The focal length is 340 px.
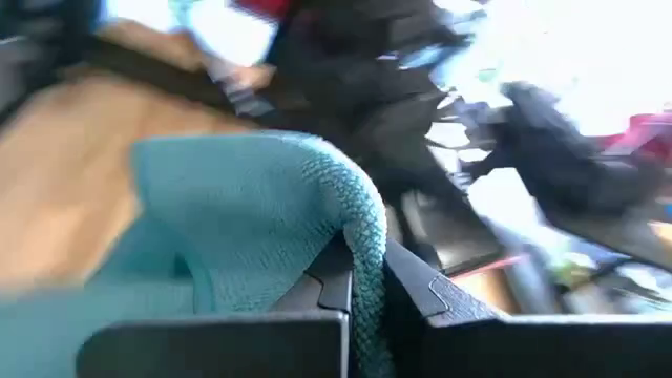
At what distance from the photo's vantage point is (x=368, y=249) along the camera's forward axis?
0.289 feet

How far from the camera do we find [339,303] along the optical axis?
6.3 cm

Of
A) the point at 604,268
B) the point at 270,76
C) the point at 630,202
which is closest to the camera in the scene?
the point at 270,76

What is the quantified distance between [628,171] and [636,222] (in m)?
0.40

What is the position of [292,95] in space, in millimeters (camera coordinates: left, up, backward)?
(32, 69, -250)

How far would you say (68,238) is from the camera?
12.49 inches

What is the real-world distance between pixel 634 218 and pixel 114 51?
1.73 meters

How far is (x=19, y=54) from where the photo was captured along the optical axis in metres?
0.42

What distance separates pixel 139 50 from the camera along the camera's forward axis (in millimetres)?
518

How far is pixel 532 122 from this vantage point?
1.13 meters

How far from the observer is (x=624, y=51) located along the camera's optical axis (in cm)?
222.8

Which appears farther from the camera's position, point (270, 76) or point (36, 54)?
point (36, 54)

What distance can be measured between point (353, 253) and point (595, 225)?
1.34m

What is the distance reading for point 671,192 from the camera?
128.4 centimetres

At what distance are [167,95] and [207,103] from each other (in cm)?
5.6

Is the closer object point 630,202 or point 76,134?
point 76,134

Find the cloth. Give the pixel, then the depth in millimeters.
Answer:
[361, 247], 86 millimeters

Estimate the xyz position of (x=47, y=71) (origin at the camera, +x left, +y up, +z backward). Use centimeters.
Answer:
(36.3, 14.8, -42.3)
